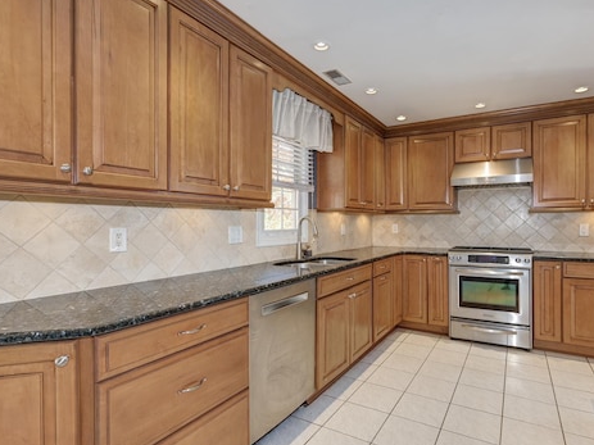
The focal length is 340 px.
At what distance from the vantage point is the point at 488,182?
3.47m

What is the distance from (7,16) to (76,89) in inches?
10.5

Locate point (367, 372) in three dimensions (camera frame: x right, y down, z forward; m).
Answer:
(0.61, 1.29, 2.81)

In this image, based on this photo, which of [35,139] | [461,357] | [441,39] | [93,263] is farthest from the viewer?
[461,357]

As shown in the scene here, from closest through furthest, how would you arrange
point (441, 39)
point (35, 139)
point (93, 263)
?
point (35, 139)
point (93, 263)
point (441, 39)

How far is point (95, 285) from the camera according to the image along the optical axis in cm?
179

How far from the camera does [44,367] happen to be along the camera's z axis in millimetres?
1134

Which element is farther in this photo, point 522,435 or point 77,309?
point 522,435

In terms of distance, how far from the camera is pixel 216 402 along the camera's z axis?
1610 millimetres

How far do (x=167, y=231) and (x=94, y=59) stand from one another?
0.94 m

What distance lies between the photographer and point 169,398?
4.64 ft

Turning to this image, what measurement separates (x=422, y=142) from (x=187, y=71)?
3007 mm

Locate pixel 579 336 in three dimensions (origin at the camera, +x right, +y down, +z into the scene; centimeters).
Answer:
(270, 109, 293)

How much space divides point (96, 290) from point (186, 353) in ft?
2.07

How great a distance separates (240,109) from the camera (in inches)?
85.9

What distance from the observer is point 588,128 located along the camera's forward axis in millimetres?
3133

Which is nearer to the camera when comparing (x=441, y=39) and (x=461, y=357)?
(x=441, y=39)

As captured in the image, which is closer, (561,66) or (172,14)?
(172,14)

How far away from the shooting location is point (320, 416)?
2203mm

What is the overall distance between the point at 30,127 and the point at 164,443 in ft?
4.23

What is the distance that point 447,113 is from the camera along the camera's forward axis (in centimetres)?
364

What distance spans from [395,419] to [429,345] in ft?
4.88

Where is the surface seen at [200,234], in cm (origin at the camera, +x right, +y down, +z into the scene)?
(-61, 8, 231)
